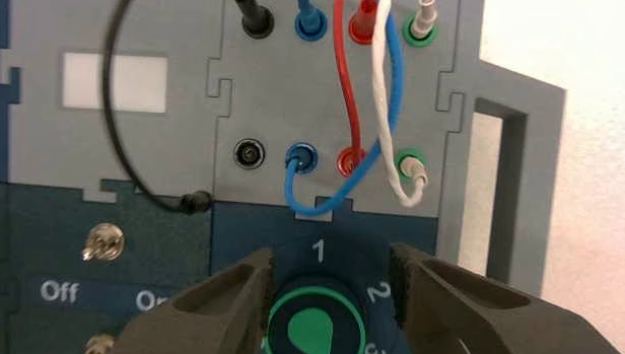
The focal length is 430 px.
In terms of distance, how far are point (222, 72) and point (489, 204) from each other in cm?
18.1

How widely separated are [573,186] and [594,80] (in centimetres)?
6.5

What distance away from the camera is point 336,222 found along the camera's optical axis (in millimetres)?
191

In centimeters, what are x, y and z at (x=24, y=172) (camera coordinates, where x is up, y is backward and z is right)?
(0.2, -19.8, -13.5)

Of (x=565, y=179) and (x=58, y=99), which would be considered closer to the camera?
(x=58, y=99)

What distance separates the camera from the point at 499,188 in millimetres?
204

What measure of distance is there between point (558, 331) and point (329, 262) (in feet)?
0.395

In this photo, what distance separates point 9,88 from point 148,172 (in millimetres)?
76

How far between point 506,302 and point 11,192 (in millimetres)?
214

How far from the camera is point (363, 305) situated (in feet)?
0.621

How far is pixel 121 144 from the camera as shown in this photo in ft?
0.639

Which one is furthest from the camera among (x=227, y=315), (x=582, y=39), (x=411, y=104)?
(x=582, y=39)

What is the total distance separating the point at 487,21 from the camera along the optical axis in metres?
0.265

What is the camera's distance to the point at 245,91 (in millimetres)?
190

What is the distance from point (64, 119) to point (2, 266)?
7.8cm

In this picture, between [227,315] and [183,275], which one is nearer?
[227,315]

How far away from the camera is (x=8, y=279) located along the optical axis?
0.202m

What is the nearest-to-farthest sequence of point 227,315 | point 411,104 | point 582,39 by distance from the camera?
point 227,315 < point 411,104 < point 582,39

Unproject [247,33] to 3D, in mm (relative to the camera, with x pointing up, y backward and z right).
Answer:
(62, -187, -28)

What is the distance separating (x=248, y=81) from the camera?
18.9 centimetres

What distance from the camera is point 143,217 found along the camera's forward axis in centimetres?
19.6

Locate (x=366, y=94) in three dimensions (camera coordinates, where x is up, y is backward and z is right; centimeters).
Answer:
(3.5, -18.6, 2.3)
